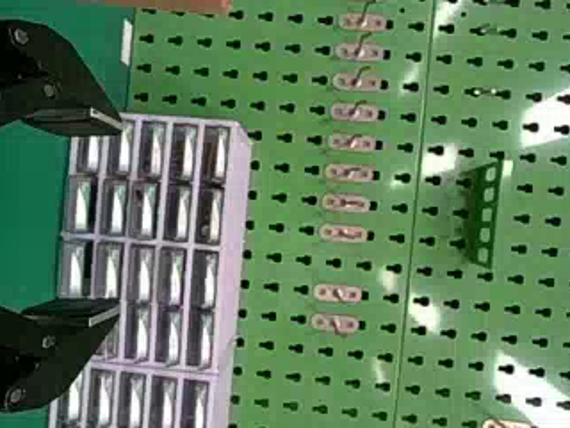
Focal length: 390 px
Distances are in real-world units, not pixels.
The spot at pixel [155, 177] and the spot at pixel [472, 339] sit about 62.6 cm from each other.
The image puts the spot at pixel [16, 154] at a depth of 46.5 cm.
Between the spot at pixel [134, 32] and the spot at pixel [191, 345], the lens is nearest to the spot at pixel [191, 345].
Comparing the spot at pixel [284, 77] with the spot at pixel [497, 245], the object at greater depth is the spot at pixel [284, 77].
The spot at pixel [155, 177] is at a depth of 55.1 cm.
